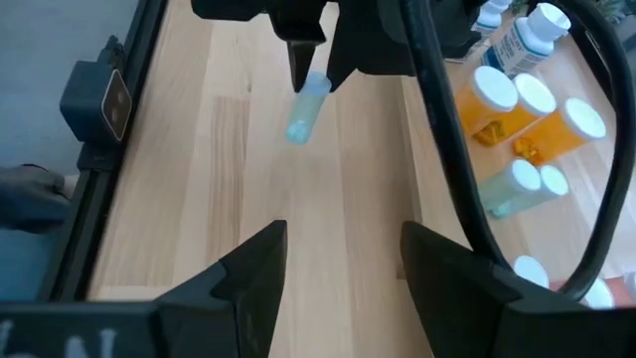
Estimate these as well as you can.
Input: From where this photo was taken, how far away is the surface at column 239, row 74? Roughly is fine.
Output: roughly 34 cm
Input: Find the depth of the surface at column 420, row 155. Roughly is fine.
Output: roughly 30 cm
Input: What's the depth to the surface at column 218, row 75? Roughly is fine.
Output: roughly 33 cm
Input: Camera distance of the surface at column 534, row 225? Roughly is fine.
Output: roughly 31 cm
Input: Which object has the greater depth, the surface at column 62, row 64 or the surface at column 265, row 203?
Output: the surface at column 62, row 64
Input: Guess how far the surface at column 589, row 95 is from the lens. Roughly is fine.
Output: roughly 55 cm
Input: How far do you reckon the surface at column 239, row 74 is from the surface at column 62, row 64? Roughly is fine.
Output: roughly 126 cm
